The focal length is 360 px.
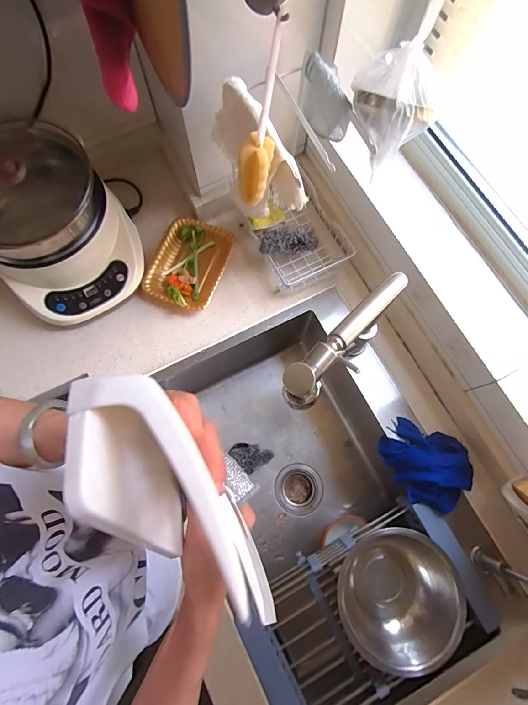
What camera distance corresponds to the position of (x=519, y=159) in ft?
2.57

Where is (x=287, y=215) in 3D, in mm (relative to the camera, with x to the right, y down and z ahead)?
(50, -288, 748)

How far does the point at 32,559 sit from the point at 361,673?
2.016 ft

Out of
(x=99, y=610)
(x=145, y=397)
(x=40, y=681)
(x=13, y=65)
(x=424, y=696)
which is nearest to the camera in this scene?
(x=145, y=397)

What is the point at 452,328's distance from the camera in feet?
1.92

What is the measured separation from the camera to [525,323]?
1.874ft

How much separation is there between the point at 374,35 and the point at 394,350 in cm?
53.3

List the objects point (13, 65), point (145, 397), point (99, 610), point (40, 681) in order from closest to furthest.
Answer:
point (145, 397) → point (40, 681) → point (99, 610) → point (13, 65)

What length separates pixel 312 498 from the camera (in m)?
0.83

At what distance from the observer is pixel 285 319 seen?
28.30 inches

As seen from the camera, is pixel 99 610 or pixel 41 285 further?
pixel 41 285

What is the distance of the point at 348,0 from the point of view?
503mm

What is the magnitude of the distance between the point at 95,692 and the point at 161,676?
66 millimetres

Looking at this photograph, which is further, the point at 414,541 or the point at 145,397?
the point at 414,541

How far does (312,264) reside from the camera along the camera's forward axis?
71.5cm

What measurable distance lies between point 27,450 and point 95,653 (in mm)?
185

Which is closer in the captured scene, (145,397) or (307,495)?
(145,397)

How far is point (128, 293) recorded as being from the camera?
693mm

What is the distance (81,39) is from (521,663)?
1614 mm

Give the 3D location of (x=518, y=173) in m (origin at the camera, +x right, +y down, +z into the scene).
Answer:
(0.571, -0.402, 0.800)

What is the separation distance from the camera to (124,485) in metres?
0.23

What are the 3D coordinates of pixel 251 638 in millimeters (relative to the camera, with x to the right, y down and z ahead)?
(-20, 465, 579)

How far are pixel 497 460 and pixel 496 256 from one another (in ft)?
1.14
